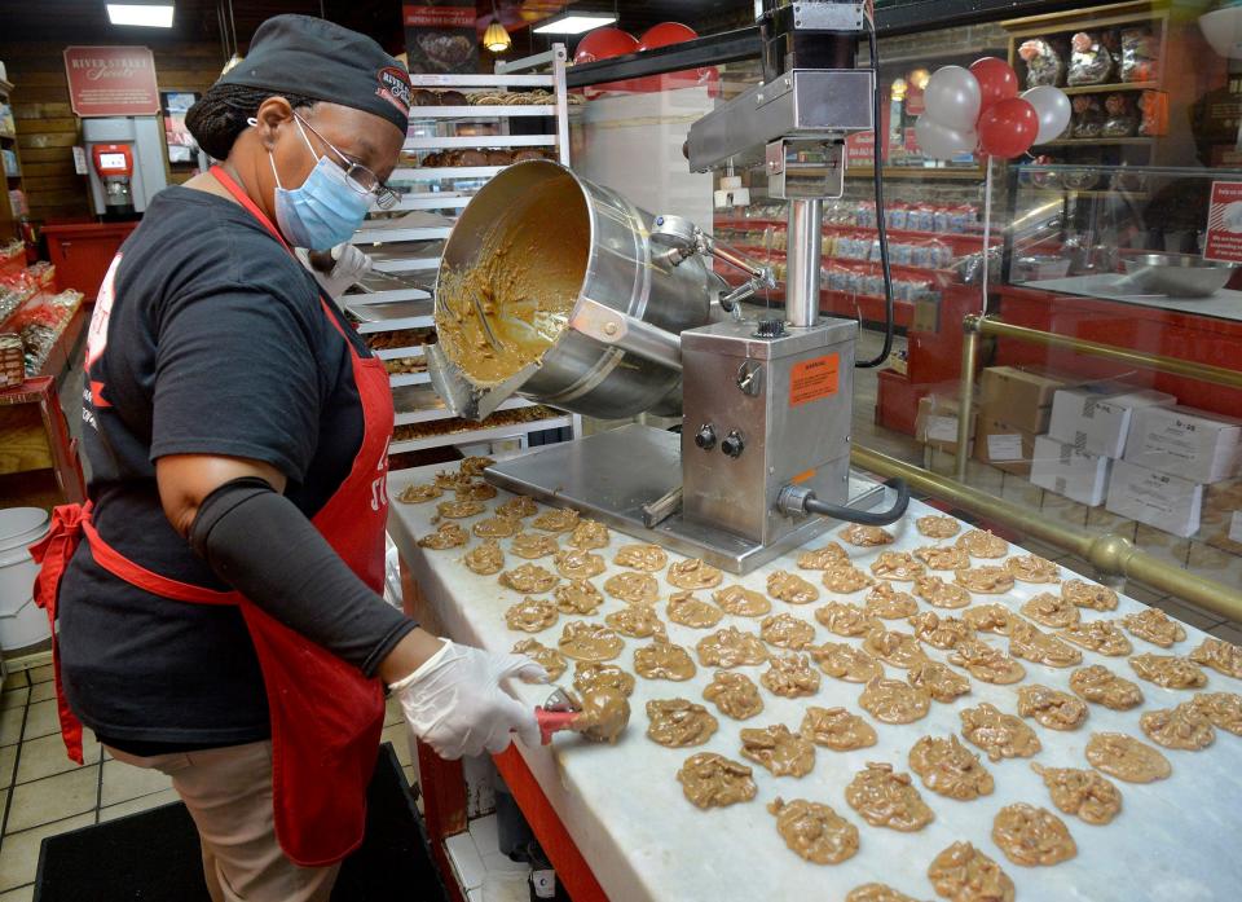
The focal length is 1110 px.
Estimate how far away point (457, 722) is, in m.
1.243
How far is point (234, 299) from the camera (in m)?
1.183
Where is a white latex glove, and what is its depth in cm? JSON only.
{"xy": [468, 702], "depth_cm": 124.2}
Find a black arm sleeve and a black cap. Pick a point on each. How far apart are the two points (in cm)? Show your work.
Black arm sleeve: at (294, 573), depth ≈ 115.5 cm
Black cap: at (325, 66), depth ≈ 136.2 cm
Offset across the image ≈ 59.8 cm
Depth offset = 136.2 - 115.5 = 20.7 cm
Total distance = sqrt(offset across the image^2 + depth offset^2) = sqrt(59.8^2 + 20.7^2) = 63.3 cm
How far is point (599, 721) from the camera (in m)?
1.313
